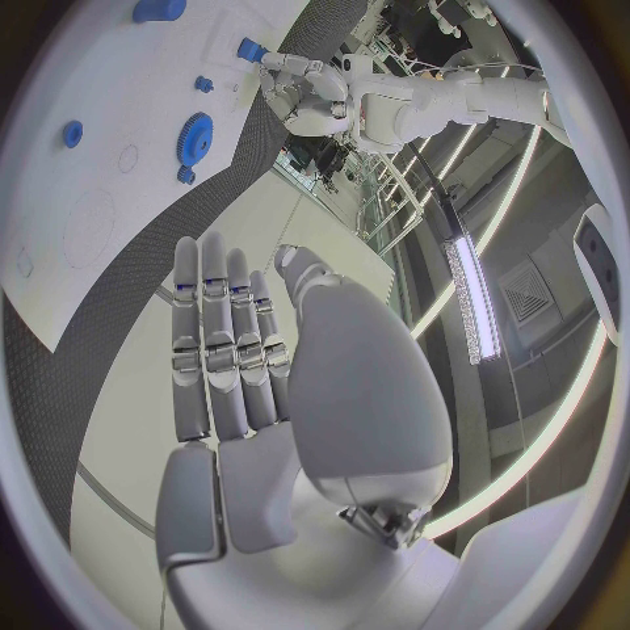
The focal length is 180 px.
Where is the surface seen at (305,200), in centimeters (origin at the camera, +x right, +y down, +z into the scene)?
(-2.5, -70.9, 126.3)

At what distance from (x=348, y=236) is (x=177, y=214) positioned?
132.0 cm

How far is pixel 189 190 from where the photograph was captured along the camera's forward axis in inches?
8.60

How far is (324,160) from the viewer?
5.226 feet

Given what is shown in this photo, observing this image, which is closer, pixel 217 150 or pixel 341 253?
pixel 217 150

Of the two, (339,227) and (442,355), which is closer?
(339,227)

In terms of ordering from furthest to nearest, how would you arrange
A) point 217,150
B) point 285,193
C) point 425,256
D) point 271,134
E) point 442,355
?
point 425,256 > point 442,355 > point 285,193 > point 271,134 > point 217,150

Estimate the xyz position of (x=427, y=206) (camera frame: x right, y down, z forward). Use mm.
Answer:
(2067, -1512, 2469)

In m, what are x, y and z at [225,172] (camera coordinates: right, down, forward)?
(-0.173, -0.237, 0.300)

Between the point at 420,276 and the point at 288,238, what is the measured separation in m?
2.171

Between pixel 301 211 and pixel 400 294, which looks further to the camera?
pixel 400 294

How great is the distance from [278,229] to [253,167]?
2.770ft

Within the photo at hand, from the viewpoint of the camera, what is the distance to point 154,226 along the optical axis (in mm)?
178

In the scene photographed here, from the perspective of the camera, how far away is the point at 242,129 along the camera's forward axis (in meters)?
0.249

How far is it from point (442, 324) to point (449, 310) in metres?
0.181

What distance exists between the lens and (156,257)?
221 millimetres

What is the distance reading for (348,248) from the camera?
138.4 cm

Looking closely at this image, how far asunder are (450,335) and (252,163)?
2.448 meters

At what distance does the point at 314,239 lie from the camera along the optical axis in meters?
1.335

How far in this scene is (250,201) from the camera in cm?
108.9

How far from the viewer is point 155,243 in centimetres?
20.0

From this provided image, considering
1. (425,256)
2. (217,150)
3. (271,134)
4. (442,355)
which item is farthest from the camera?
(425,256)

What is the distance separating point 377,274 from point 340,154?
1.159m
